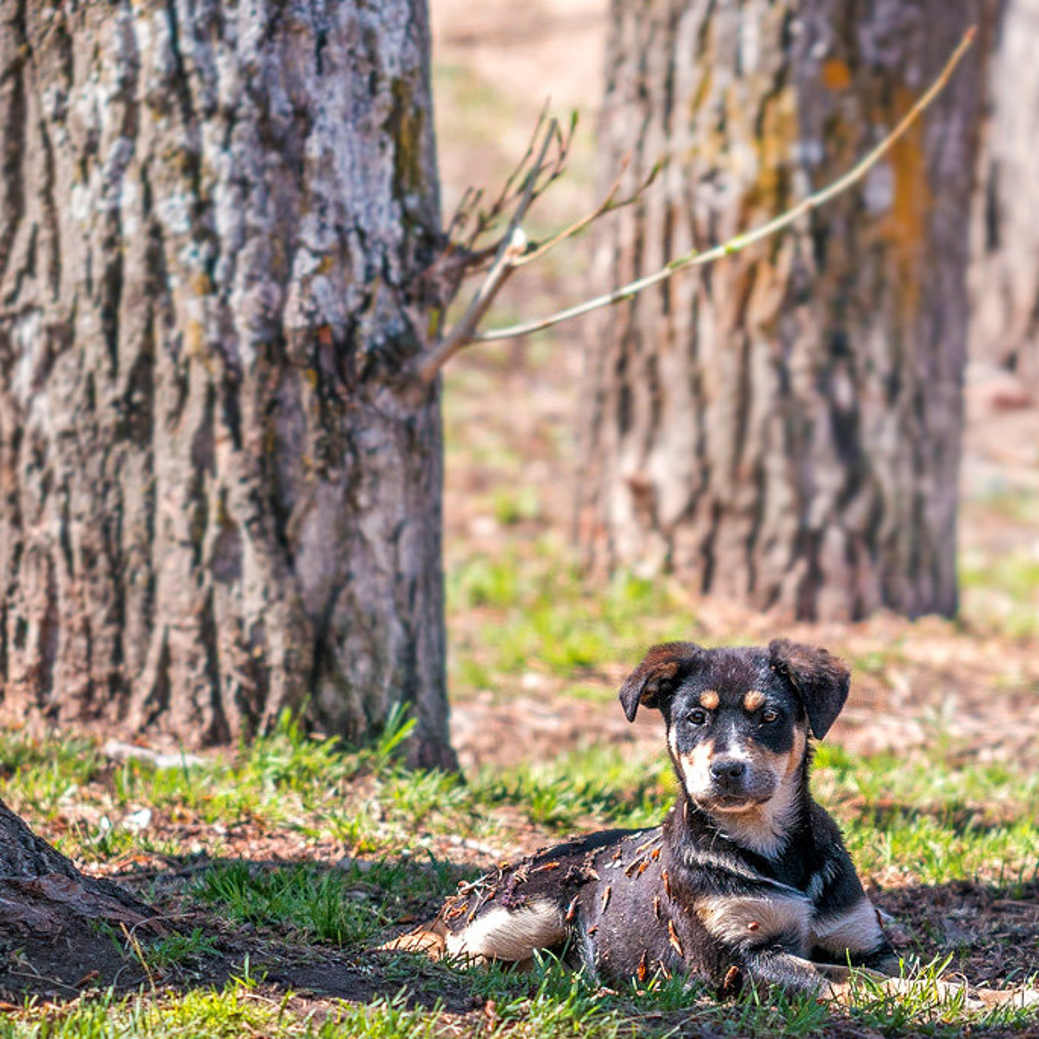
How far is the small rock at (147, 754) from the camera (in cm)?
1106.2
